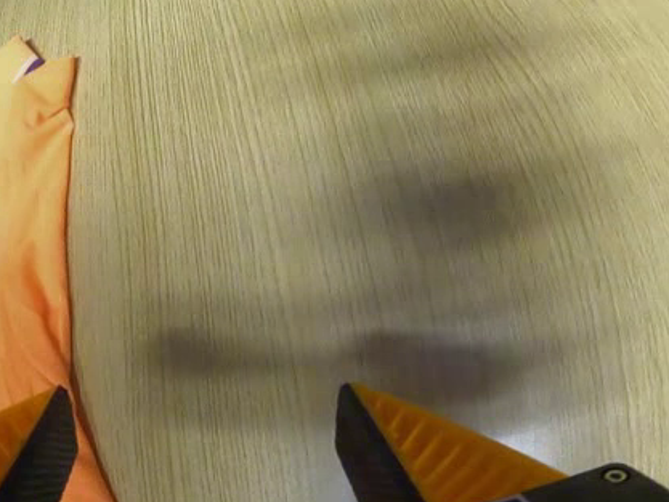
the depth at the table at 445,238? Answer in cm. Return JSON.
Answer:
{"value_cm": 22.4}
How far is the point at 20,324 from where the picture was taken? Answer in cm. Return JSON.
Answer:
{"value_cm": 24.2}
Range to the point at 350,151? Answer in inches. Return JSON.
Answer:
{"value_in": 9.6}
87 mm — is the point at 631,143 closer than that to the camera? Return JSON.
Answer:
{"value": false}
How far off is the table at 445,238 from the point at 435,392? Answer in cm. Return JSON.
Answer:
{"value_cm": 7.4}
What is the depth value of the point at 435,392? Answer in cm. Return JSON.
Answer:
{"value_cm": 20.8}
